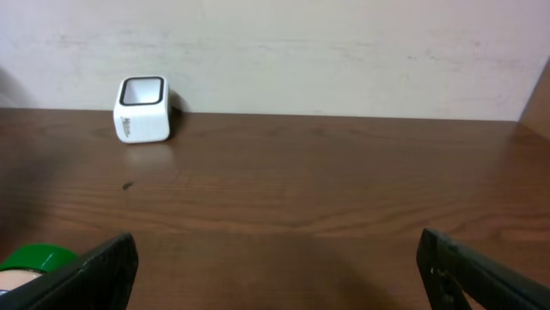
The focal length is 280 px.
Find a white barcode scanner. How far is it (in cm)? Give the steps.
Location: (142, 104)
Opposite edges: (113, 109), (169, 109)
Size in pixels = 169 − 113 = 56 px
Physical size ≈ 8.9 cm
Distance from the camera = focal length × physical size ÷ size in pixels = 280 × 8.9 ÷ 56 = 44.5 cm
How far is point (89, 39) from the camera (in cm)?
54.2
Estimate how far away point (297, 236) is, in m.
0.315
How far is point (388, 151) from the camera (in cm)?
47.9
